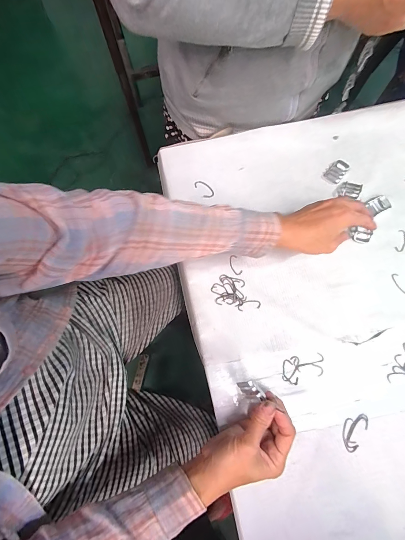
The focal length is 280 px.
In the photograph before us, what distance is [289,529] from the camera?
0.342 m

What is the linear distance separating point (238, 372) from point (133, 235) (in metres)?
0.235

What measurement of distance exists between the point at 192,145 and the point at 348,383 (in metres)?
0.439

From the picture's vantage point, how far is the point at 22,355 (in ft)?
1.121

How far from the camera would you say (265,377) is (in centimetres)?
38.9

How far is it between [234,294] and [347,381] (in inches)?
7.53

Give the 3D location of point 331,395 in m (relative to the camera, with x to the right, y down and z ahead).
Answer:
(0.173, 0.167, 0.381)

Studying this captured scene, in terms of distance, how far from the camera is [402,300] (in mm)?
415

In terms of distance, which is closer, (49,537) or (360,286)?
(49,537)

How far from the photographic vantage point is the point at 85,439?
390 mm

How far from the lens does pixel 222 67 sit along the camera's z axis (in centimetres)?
40.3

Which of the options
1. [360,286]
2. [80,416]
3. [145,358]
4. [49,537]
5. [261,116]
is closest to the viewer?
[49,537]

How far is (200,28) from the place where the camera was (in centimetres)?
30.3

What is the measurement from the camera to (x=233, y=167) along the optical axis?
1.566 ft

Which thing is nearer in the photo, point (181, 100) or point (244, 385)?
point (244, 385)

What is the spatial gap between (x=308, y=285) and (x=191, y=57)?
375 millimetres

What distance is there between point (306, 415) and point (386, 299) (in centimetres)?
20.2

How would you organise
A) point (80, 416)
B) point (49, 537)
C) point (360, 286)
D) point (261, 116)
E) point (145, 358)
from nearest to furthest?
1. point (49, 537)
2. point (80, 416)
3. point (360, 286)
4. point (261, 116)
5. point (145, 358)

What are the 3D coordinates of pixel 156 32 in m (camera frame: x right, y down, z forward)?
(-0.051, -0.262, 0.314)

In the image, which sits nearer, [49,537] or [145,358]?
[49,537]

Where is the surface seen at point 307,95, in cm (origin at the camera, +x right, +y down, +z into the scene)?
(17.1, -28.4, 46.3)

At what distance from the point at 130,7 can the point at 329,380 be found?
1.631ft

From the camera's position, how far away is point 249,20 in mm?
300
